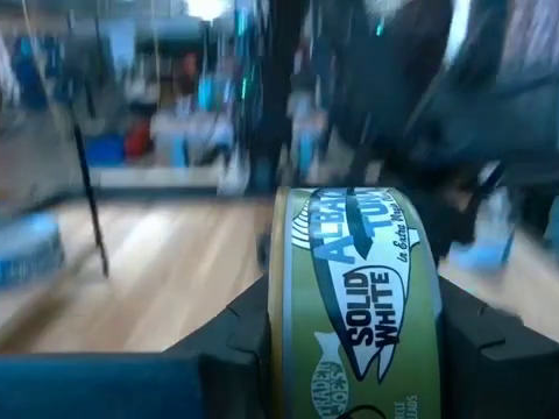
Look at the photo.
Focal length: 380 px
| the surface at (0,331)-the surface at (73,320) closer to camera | the surface at (0,331) |
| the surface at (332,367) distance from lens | 67 millimeters |
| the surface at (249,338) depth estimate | 64 millimeters |
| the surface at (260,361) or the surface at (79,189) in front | the surface at (260,361) |
